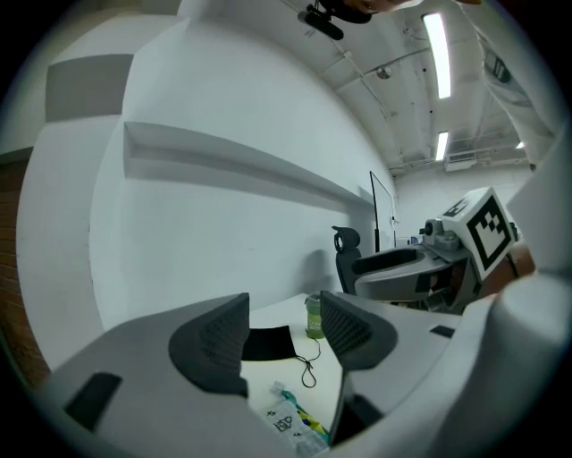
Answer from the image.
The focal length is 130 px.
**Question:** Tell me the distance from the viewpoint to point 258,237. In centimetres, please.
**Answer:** About 69 centimeters.

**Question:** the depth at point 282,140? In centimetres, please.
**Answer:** Its depth is about 64 centimeters.

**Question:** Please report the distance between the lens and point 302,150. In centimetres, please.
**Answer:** Roughly 73 centimeters.

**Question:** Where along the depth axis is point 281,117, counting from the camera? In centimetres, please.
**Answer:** Around 65 centimeters.

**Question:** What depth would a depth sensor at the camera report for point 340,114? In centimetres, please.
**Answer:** The depth is 131 centimeters.

